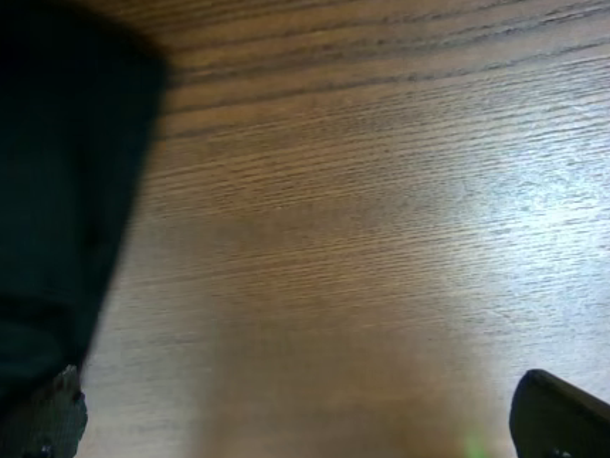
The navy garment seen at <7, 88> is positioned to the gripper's left.
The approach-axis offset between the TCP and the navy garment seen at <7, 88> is 10cm.
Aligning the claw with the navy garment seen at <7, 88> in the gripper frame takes 11cm left and 5cm up.
